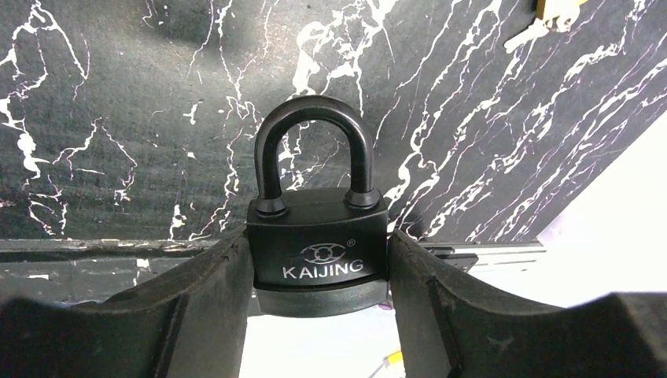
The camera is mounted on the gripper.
Could you estimate how far the point at (193, 101) is from the camera in cm? Number only.
23.1
what is distance of the point at (377, 54) to the camera
(in cm) Number only.
25.5
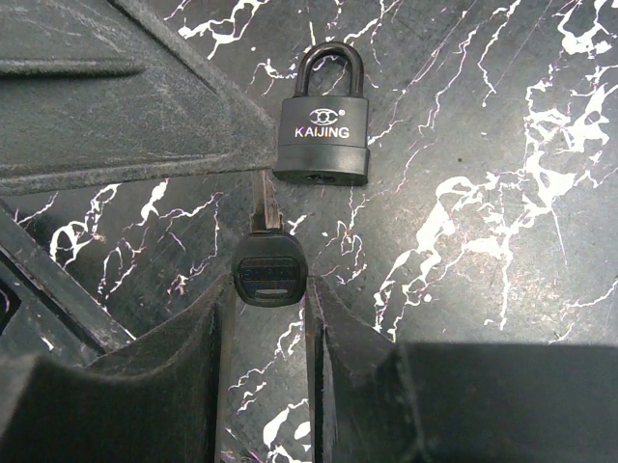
Could you estimate how far the point at (434, 106) is from the camera in cm? Number only.
25.9
what is distance of the point at (590, 258) to the camera
(in cm) Number only.
23.6
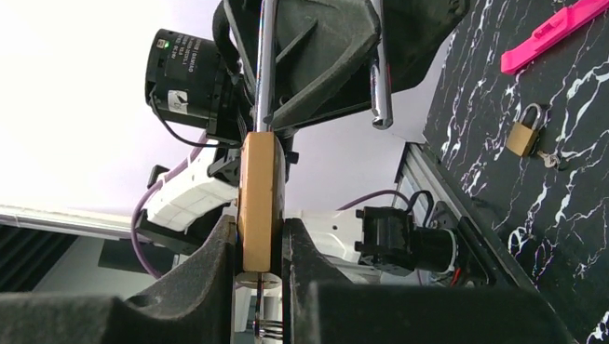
Could you estimate how far the point at (584, 152) is from the camera in cm? Number only.
37.9
what is distance of the point at (484, 81) to the camera
(in cm) Number only.
58.1
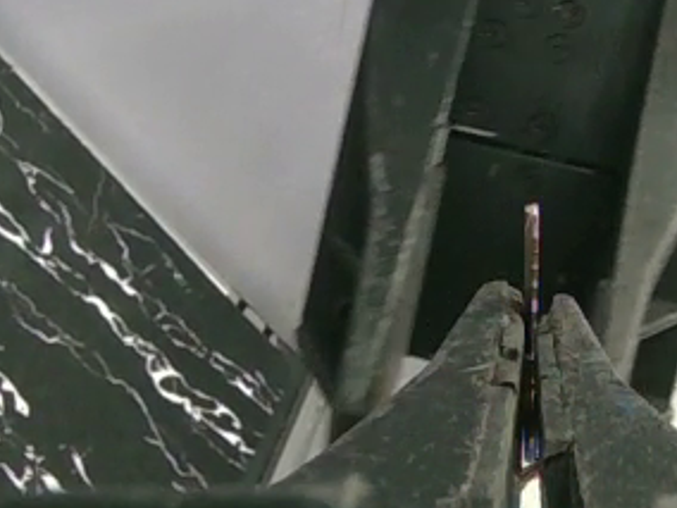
Could you estimate how far the point at (268, 308) is from the camera in cm? Number only.
83.8
what is distance of the point at (253, 275) to the camera
(in cm) Number only.
83.4
